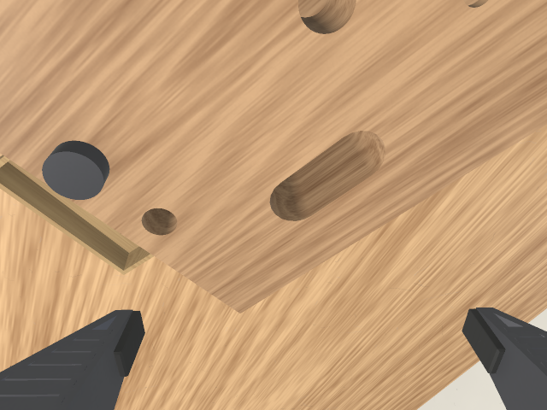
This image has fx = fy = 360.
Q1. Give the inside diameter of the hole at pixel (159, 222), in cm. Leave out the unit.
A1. 1.2

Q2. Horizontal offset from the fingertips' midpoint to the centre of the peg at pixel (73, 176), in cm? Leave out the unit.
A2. 7.2

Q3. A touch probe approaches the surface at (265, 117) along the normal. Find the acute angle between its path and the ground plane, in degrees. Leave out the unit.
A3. 90

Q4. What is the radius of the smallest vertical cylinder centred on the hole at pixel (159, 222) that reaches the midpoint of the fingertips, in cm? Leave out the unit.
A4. 4.6

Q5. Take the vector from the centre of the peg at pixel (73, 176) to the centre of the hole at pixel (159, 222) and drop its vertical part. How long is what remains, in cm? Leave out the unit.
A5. 3.2

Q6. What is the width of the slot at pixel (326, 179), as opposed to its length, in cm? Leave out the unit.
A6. 2.0

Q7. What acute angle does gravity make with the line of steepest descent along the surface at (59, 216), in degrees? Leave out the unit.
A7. 0

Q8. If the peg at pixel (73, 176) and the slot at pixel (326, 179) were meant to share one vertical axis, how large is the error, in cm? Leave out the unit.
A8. 8.1

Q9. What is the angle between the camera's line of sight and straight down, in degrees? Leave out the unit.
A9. 36

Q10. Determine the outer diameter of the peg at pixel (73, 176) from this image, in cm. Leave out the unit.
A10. 1.7

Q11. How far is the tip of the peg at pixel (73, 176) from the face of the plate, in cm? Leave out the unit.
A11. 0.7

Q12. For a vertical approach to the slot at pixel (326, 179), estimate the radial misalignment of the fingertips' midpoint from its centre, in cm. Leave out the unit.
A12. 2.5

